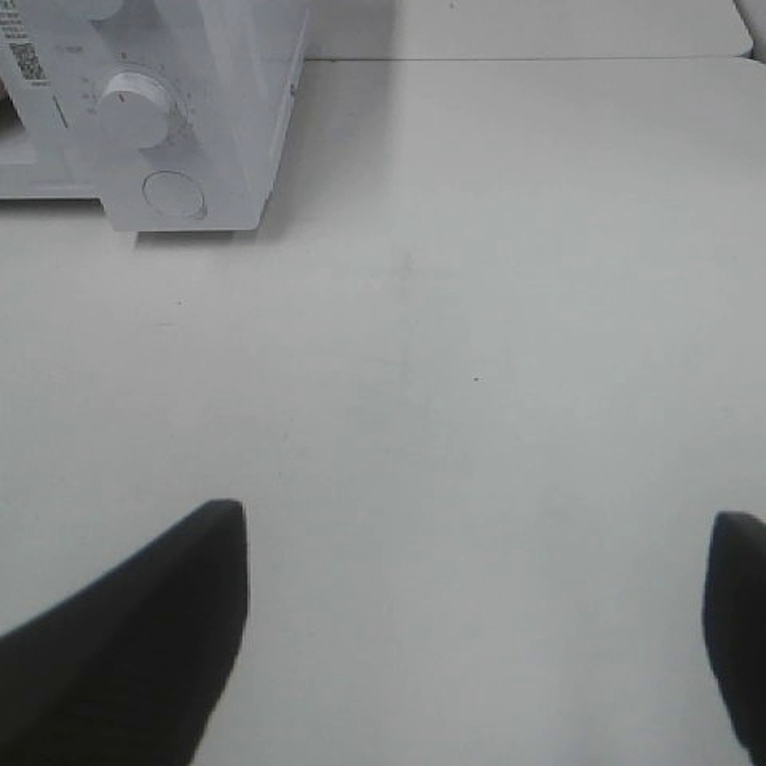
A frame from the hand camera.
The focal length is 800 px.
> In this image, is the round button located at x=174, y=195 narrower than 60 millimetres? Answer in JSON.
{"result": true}
